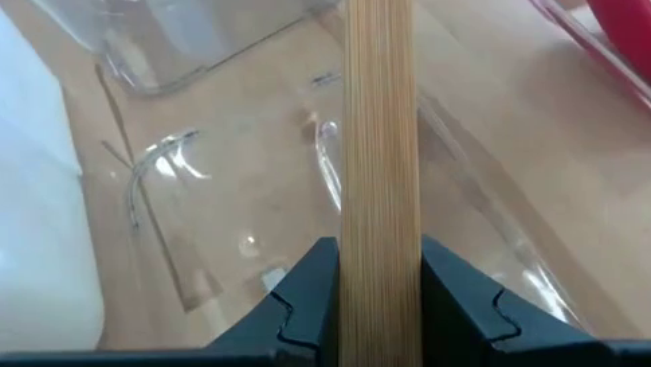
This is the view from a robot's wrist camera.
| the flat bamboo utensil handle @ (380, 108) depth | 9.7 cm |
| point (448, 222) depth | 18.0 cm |
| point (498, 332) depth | 6.3 cm |
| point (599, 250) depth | 16.6 cm |
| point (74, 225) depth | 18.8 cm |
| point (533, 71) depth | 21.0 cm |
